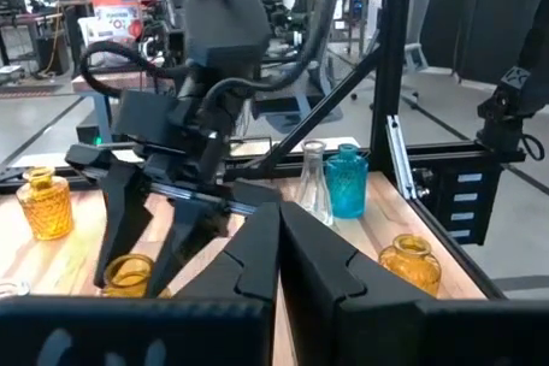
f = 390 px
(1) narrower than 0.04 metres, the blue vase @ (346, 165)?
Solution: No
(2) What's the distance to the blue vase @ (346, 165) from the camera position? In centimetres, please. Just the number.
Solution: 58.7
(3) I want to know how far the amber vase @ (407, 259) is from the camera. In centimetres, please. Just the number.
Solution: 38.8
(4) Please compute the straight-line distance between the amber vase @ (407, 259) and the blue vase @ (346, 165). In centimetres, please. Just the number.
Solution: 21.7
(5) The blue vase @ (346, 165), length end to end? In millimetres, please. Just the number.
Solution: 111
